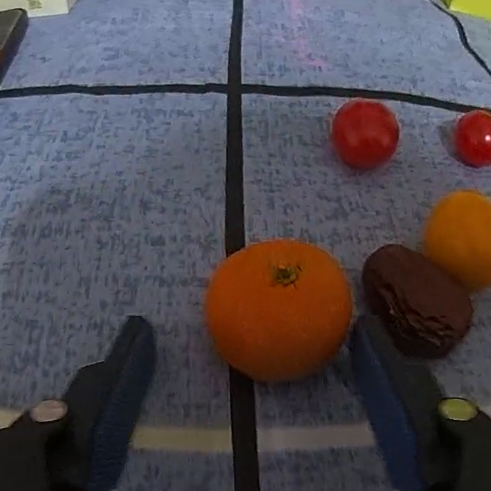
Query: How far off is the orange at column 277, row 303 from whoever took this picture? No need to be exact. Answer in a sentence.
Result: The orange at column 277, row 303 sits 4 in from the camera.
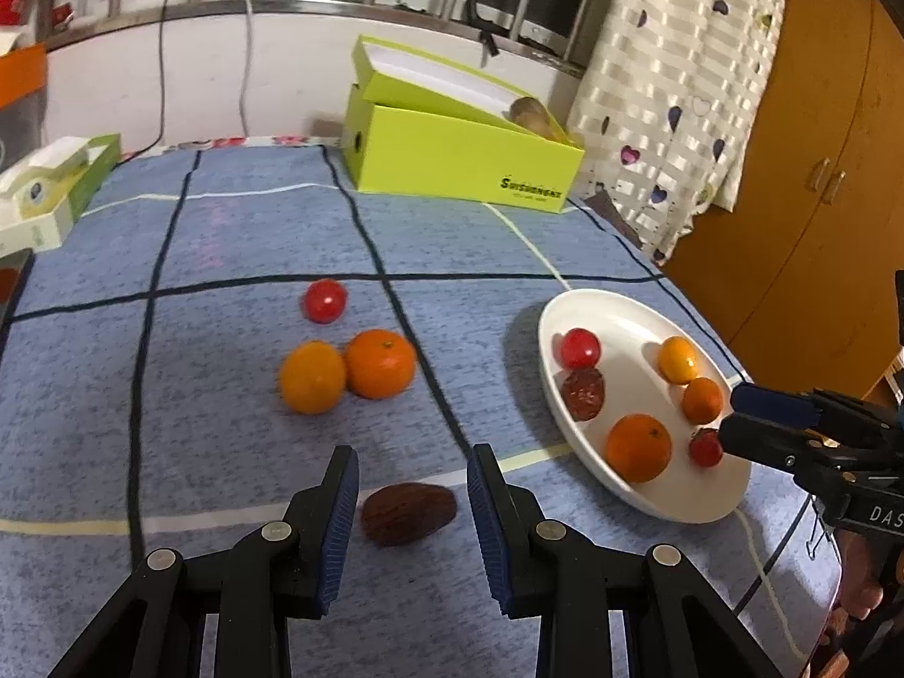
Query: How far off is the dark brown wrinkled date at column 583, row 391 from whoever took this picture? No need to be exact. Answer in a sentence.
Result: The dark brown wrinkled date at column 583, row 391 sits 8 in from the camera.
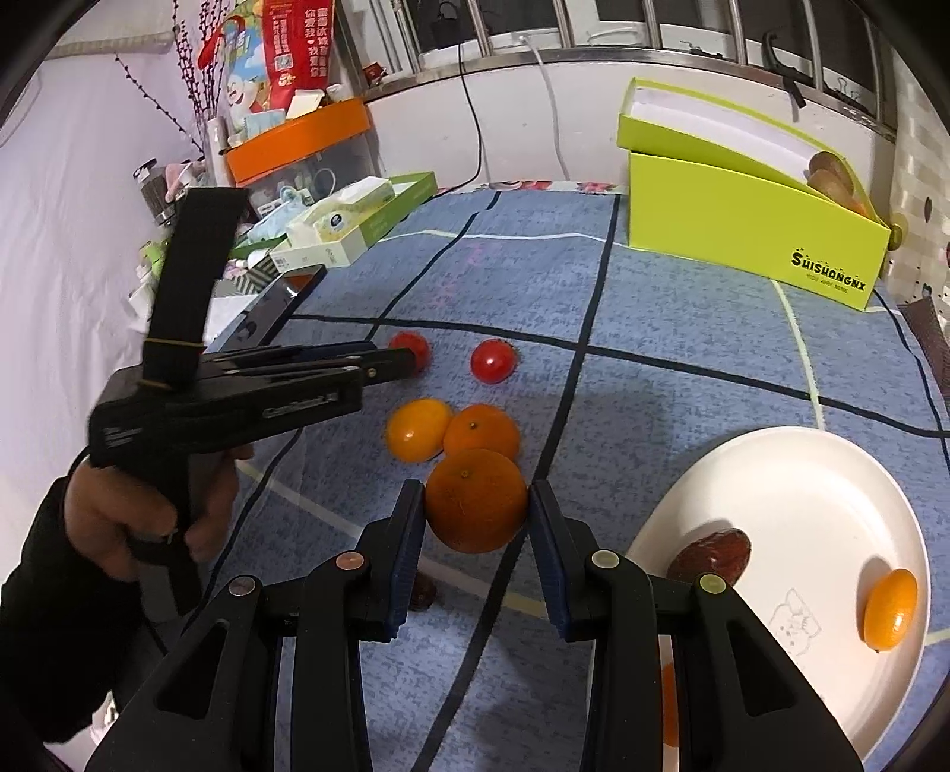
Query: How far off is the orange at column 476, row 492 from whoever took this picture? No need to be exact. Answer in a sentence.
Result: The orange at column 476, row 492 sits 4 in from the camera.
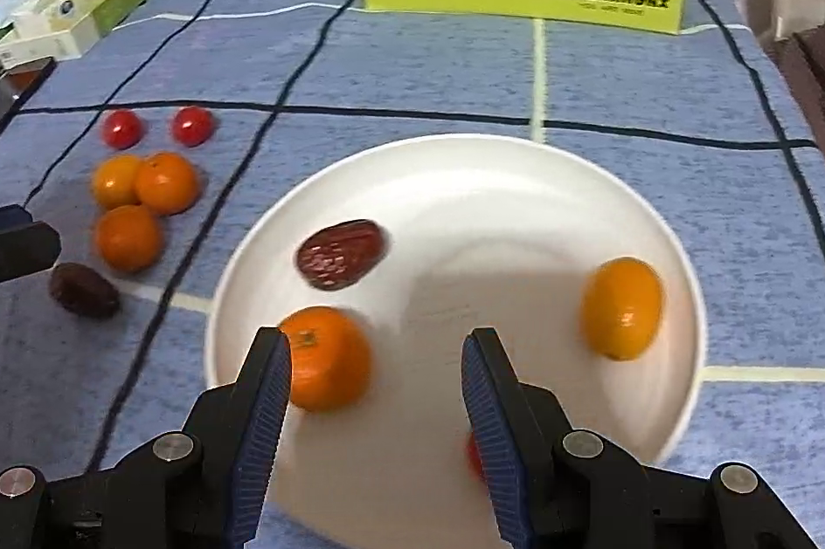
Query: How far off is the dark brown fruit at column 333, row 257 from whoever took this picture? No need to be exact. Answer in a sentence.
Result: The dark brown fruit at column 333, row 257 sits 9 in from the camera.
